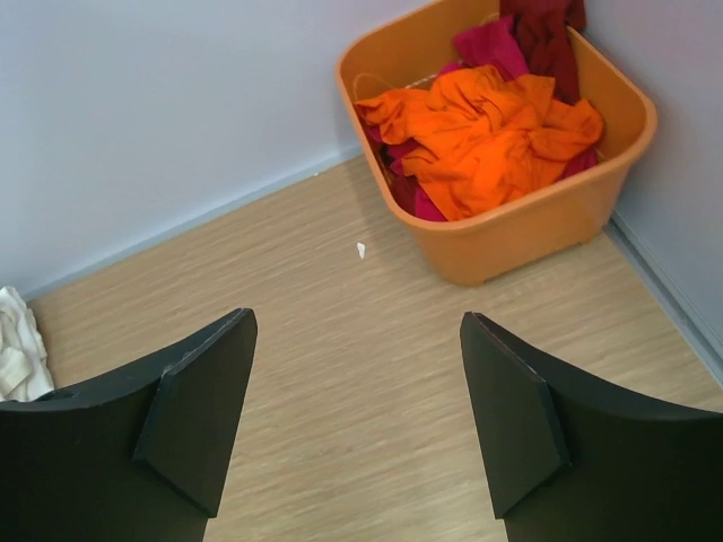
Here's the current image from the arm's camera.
Is the camera more than 1000 millimetres away from the spot at x=276, y=368?

No.

Quick one: depth of the spot at x=60, y=518?

From the viewpoint of this photo, the spot at x=60, y=518 is 61 millimetres away.

is the spot at x=109, y=471 further away than 30 millimetres from cam

Yes.

The spot at x=52, y=36 is how far from the camera?

The camera is separated from the spot at x=52, y=36 by 531 millimetres.

